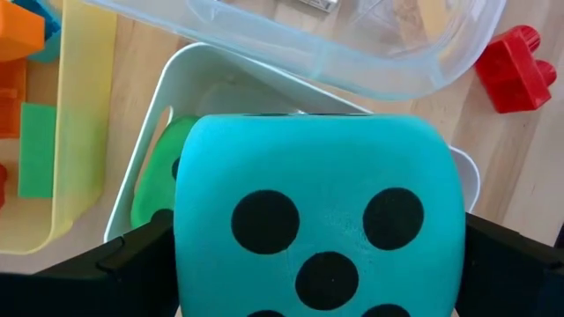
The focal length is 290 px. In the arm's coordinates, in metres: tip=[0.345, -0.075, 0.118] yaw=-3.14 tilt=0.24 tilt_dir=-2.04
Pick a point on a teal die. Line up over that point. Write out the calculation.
Teal die: at (320, 220)
Spot straight below the gripper: (310, 210)
Gap right in the image ≈ -0.005 m, ignoring height (the point only appears right of the landing spot because of the viewpoint)
Gap up in the image ≈ 0.009 m, ignoring height (the point only appears below the landing spot because of the viewpoint)
Image right, in the arm's axes = (cos(yaw), sin(yaw)) = (cos(-3.14), sin(-3.14)) = (-1.000, -0.002)
Image up, in the arm's axes = (-sin(yaw), cos(yaw)) = (0.002, -1.000)
Move = gap right × image right + gap up × image up = -0.005 × (-1.000, -0.002) + 0.009 × (0.002, -1.000) = (0.005, -0.009) m
Target = tip + move = (0.345, -0.075) + (0.005, -0.009) = (0.350, -0.084) m
Length of the move = √(0.005² + (-0.009)²) = 0.010 m
Lined up before moving (within 0.02 m)? 0.010 < 0.02, so yes
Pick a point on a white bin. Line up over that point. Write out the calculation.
White bin: at (176, 79)
Spot straight below the gripper: (310, 210)
Gap right in the image ≈ -0.064 m
Gap up in the image ≈ 0.057 m
Image right, in the arm's axes = (cos(yaw), sin(yaw)) = (cos(-3.14), sin(-3.14)) = (-1.000, -0.002)
Image up, in the arm's axes = (-sin(yaw), cos(yaw)) = (0.002, -1.000)
Move = gap right × image right + gap up × image up = -0.064 × (-1.000, -0.002) + 0.057 × (0.002, -1.000) = (0.064, -0.057) m
Target = tip + move = (0.345, -0.075) + (0.064, -0.057) = (0.409, -0.132) m
Length of the move = √(0.064² + (-0.057)²) = 0.086 m
Lined up before moving (within 0.02 m)? 0.086 ≥ 0.02, so no
